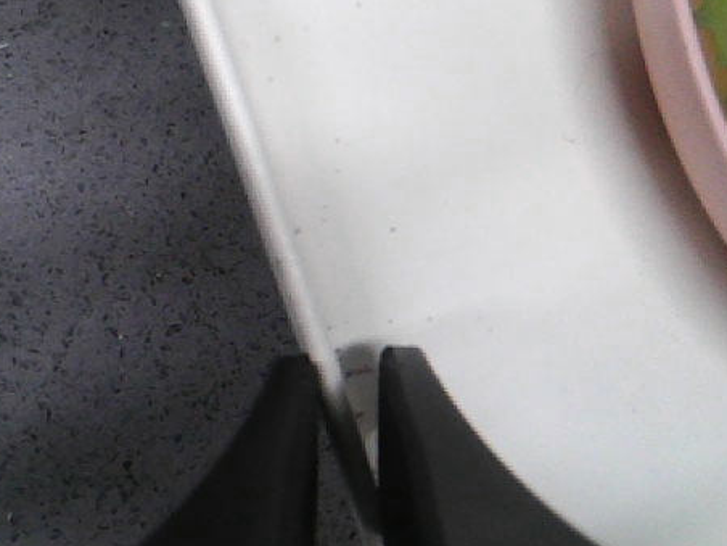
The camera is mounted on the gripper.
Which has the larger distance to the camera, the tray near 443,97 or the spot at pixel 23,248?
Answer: That would be the spot at pixel 23,248.
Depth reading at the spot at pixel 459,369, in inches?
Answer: It's roughly 5.7 in from the lens.
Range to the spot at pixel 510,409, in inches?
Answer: Somewhere near 5.8 in.
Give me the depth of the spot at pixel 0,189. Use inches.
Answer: 8.7 in.
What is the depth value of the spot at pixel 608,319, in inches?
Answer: 6.2 in or so.
